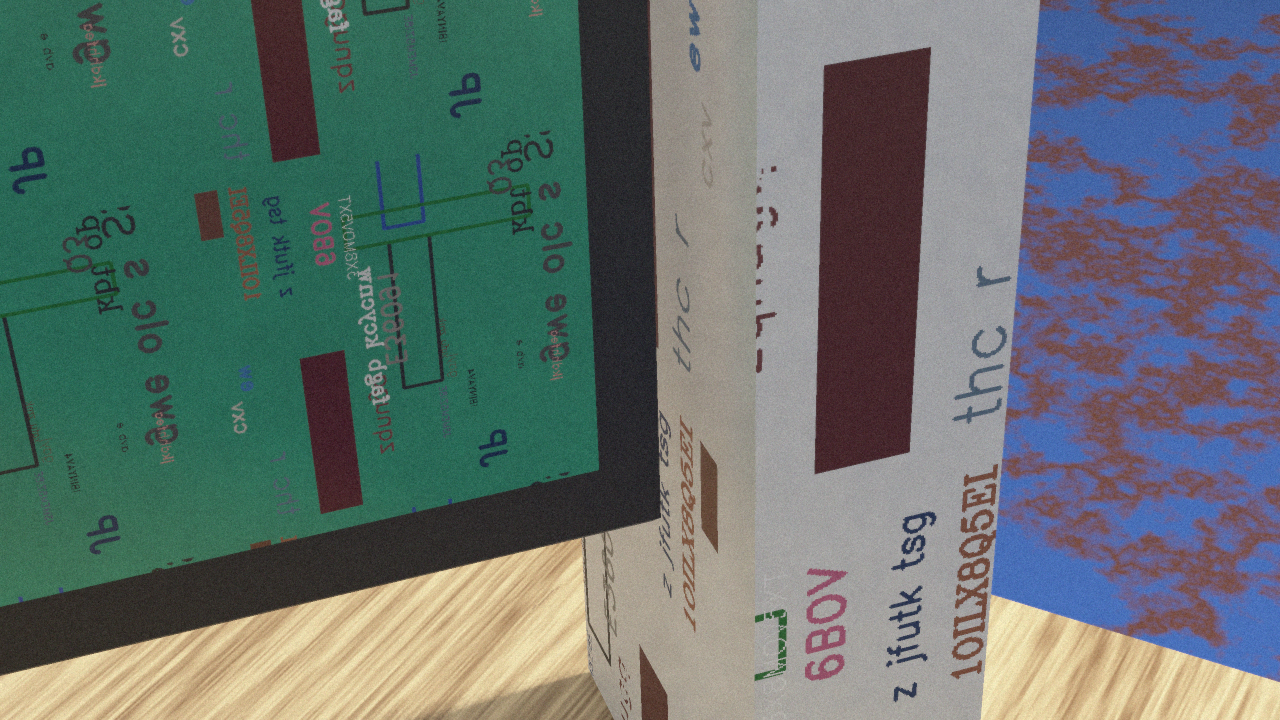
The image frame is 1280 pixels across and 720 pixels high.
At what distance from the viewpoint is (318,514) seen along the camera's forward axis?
0.267 m

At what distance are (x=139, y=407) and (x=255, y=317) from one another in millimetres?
18

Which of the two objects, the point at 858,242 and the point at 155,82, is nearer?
the point at 155,82

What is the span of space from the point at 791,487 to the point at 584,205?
5.1 centimetres

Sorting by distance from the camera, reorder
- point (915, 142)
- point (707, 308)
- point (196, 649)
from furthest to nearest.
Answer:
point (196, 649)
point (707, 308)
point (915, 142)

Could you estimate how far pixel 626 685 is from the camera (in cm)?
37.1

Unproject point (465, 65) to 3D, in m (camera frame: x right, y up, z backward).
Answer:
(-0.021, 0.035, -0.242)

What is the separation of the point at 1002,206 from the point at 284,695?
0.194m

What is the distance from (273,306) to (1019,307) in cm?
207.4

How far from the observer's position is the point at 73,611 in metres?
0.262

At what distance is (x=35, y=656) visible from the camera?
26.4 cm

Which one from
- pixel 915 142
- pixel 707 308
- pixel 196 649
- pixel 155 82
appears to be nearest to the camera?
pixel 155 82

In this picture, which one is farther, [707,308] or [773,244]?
[707,308]

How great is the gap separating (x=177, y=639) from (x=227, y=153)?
196mm

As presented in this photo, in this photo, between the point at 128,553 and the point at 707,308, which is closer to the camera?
the point at 128,553

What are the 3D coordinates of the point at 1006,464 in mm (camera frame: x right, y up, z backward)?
(363, -104, -2013)

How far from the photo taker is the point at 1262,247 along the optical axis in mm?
2370

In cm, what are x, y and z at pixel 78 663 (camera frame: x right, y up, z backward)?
(-11.2, -6.1, -40.5)

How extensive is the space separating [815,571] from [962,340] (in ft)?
0.130

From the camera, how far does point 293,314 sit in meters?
0.251

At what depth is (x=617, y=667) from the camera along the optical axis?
37.4 cm

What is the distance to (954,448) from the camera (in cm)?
28.5

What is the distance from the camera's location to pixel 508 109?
0.811ft
